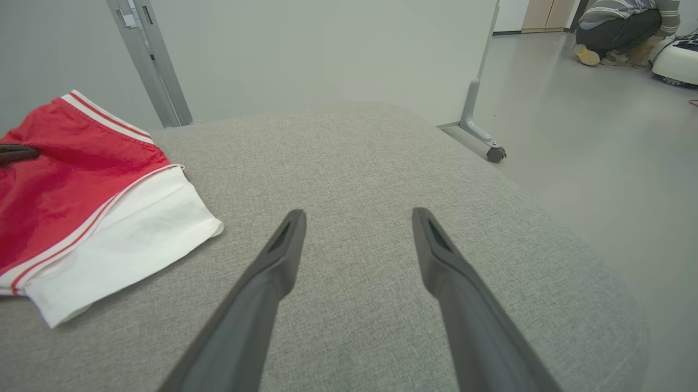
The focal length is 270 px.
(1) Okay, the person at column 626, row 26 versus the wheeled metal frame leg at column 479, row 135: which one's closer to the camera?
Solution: the wheeled metal frame leg
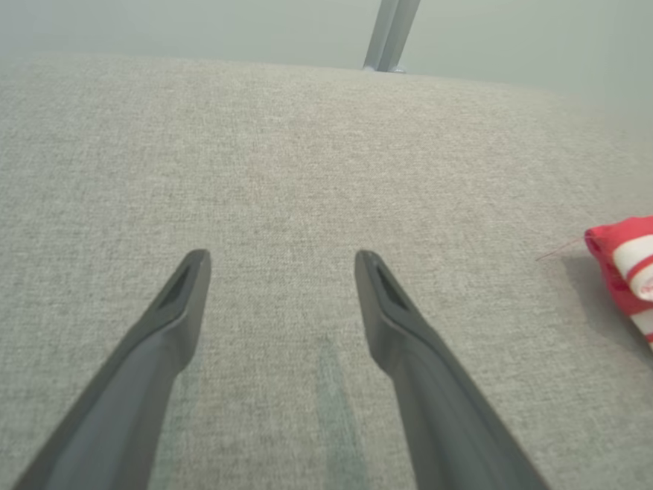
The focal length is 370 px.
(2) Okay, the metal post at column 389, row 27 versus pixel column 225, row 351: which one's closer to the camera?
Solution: pixel column 225, row 351
